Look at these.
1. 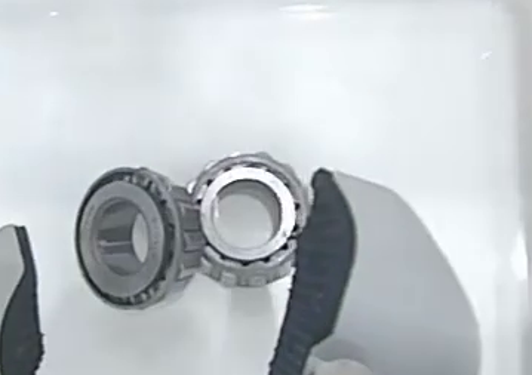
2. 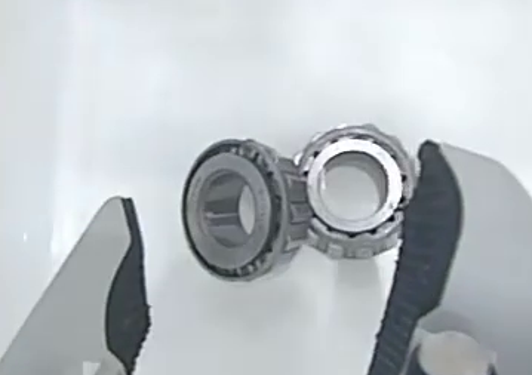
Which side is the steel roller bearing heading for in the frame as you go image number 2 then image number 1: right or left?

Left.

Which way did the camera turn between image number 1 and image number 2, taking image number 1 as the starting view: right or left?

Left.

